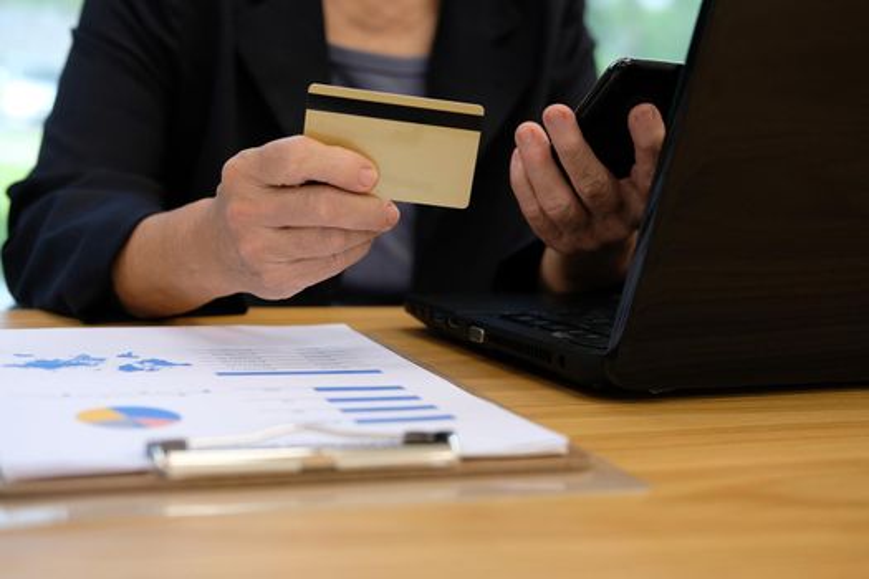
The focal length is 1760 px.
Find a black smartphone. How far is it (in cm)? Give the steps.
Pixel: (619, 105)
Opposite edges: (595, 153), (654, 62)
Size in pixels = sqrt((654 - 595)**2 + (153 - 62)**2) = 108 px
Actual size ~ 5.8 cm
Distance = focal length * actual size / size in pixels = 1760 * 5.8 / 108 = 94.5 cm
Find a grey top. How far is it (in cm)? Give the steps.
Pixel: (399, 240)
Opposite edges: (376, 55), (386, 300)
Size in pixels = sqrt((386 - 376)**2 + (300 - 55)**2) = 245 px
Actual size ~ 17.7 cm
Distance = focal length * actual size / size in pixels = 1760 * 17.7 / 245 = 127.2 cm
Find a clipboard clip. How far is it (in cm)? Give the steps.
Pixel: (298, 459)
Opposite edges: (149, 459), (457, 449)
Size in pixels = sqrt((457 - 149)**2 + (459 - 449)**2) = 308 px
Actual size ~ 11.6 cm
Distance = focal length * actual size / size in pixels = 1760 * 11.6 / 308 = 66.3 cm
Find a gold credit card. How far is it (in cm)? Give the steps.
Pixel: (403, 139)
Opposite edges: (308, 101), (472, 169)
Size in pixels = sqrt((472 - 308)**2 + (169 - 101)**2) = 178 px
Actual size ~ 8.3 cm
Distance = focal length * actual size / size in pixels = 1760 * 8.3 / 178 = 82.1 cm
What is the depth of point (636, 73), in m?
0.914
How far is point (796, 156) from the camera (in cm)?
78.7
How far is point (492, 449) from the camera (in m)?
0.696
